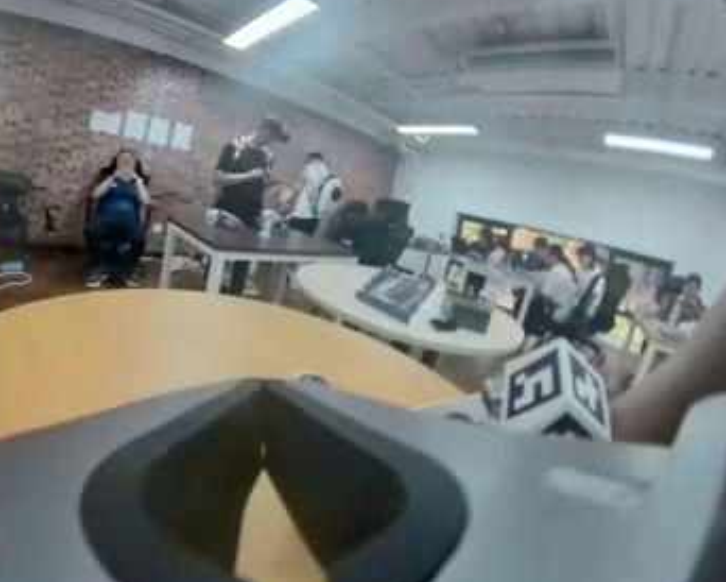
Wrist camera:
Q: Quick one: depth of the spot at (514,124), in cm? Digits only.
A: 449.6
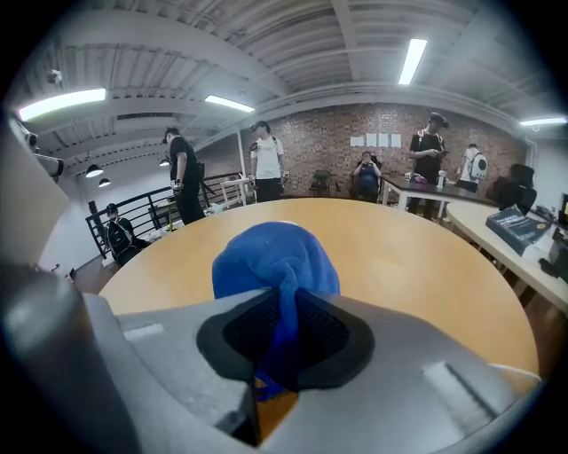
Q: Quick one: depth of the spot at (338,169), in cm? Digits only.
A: 296.6
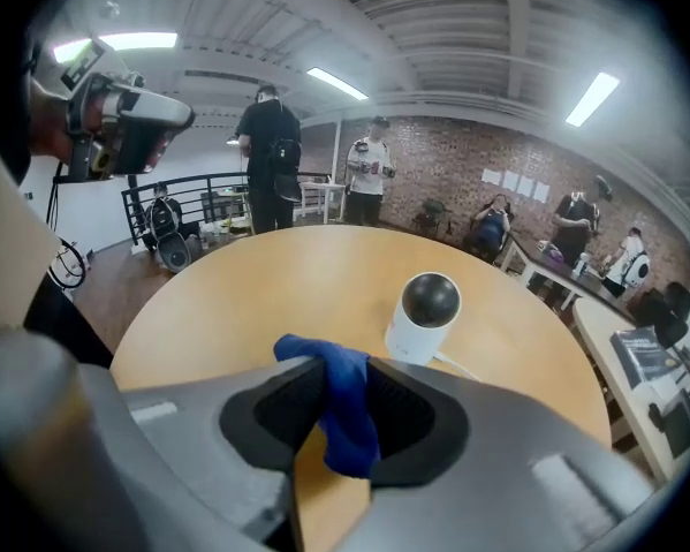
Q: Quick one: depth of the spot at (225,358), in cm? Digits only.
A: 18.7
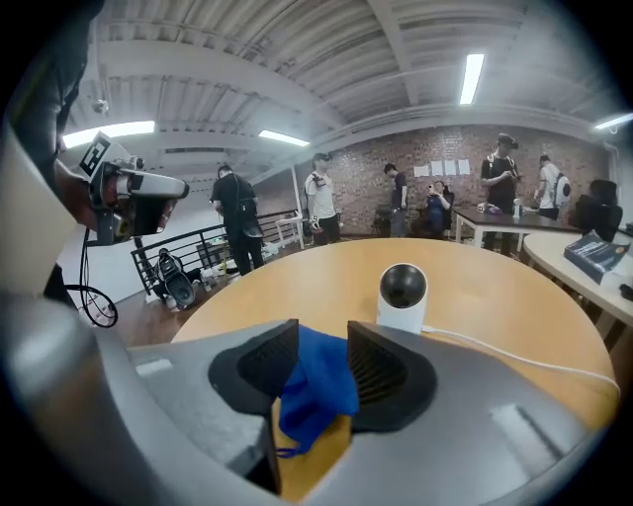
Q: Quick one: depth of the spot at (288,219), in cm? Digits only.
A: 359.8
